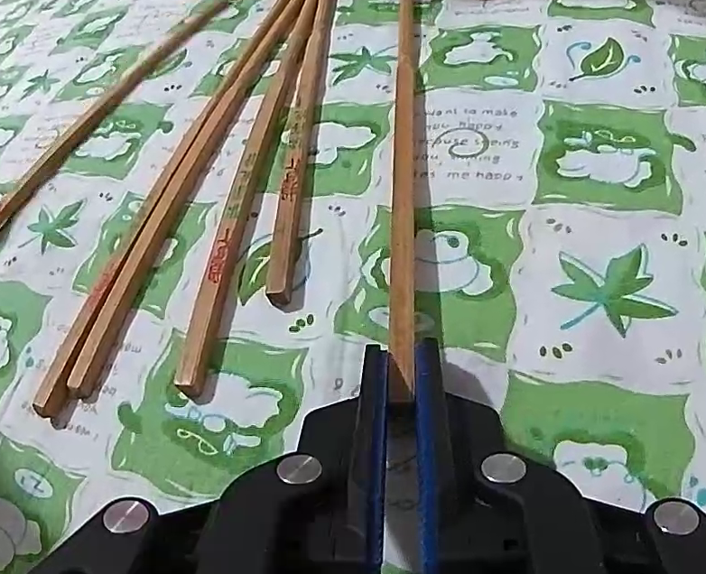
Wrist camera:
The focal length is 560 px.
How far is the loose chopsticks at 162,230 from where the picture was taken in mm? Roughly is fine. Number only.
172
How far is pixel 477,513 from where the picture was taken in mm? Roughly is fine. Number only.
72
How far is pixel 280,39 from where the picture was taken in mm? Roughly is fine. Number only.
225
How far is pixel 239,563 from where the picture was taken in mm? Roughly is fine. Number only.
60
